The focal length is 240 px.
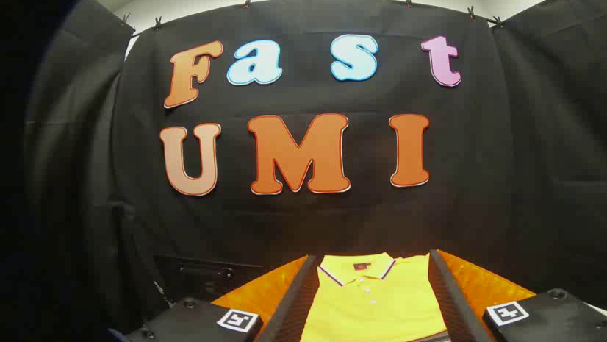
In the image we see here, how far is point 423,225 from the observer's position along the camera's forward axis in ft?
2.96

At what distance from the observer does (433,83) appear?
2.876ft

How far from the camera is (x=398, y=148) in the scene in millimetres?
893

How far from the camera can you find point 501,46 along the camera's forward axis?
80.2 cm

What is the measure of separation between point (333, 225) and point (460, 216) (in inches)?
22.24

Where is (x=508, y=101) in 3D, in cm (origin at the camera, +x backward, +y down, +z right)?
(-82.9, -40.9, 99.8)

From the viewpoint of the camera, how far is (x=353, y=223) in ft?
3.06

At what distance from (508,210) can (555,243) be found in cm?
33.5

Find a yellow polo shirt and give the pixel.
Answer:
[372, 306]

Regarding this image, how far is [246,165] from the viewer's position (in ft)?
3.10

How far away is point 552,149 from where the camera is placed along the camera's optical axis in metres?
0.61

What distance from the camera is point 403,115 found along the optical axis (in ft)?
2.90

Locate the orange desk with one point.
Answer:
(482,287)

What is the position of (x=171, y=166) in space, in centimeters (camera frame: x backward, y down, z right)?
(-98.5, -1.4, -61.4)

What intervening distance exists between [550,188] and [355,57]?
1117 mm

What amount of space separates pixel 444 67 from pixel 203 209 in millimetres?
1303
